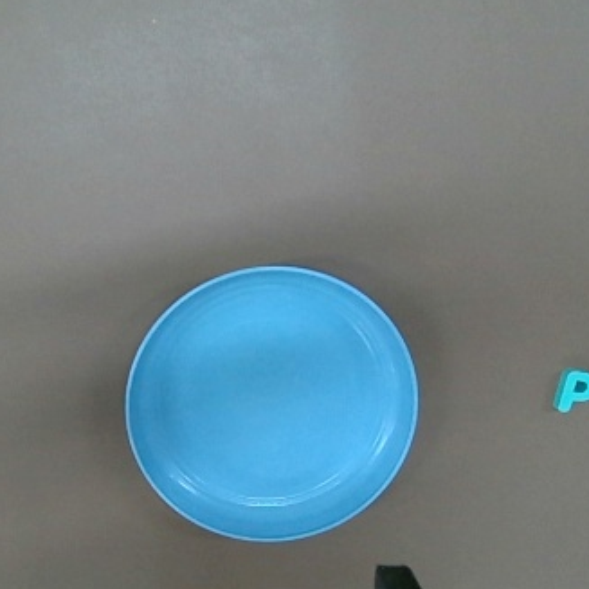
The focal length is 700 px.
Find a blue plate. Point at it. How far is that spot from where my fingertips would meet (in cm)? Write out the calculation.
Where the fingertips would meet: pixel (170, 581), depth ≈ 16.4 cm
Blue plate: pixel (271, 398), depth ≈ 49.2 cm
Forward = object depth − fingertip depth = 49.2 − 16.4 = 32.8 cm
Right of the fingertips ≈ 5.0 cm
Down from the fingertips ≈ -0.5 cm
Distance = √(forward² + right² + down²) = √(32.8² + 5.0² + (-0.5)²) = 33.2 cm
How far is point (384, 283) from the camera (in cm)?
48.0
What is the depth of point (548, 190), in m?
0.467
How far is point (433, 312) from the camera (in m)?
0.485
